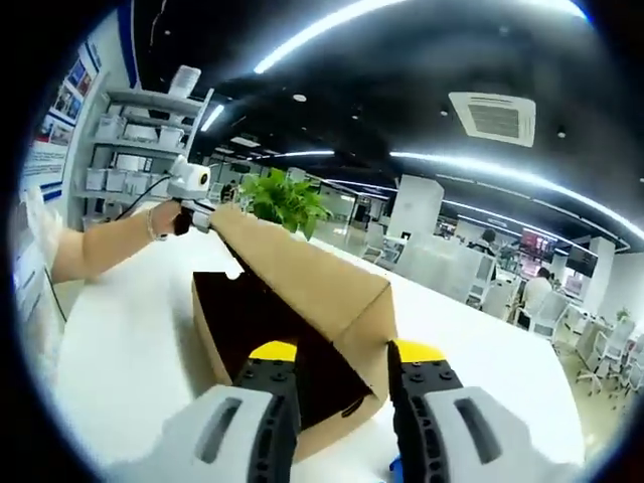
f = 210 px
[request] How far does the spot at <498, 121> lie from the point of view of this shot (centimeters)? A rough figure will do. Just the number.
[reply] 152
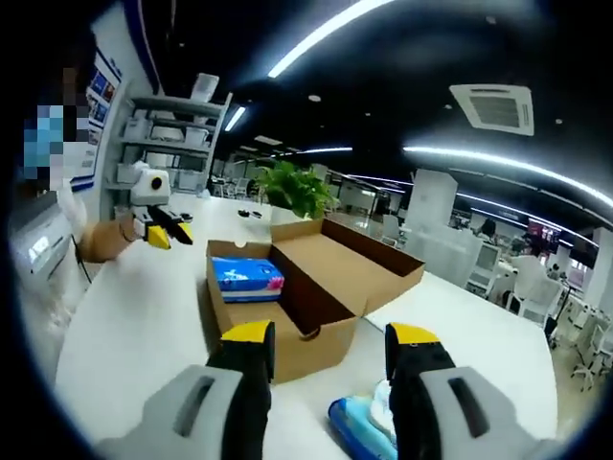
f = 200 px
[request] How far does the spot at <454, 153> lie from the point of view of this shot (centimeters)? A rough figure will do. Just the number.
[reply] 306
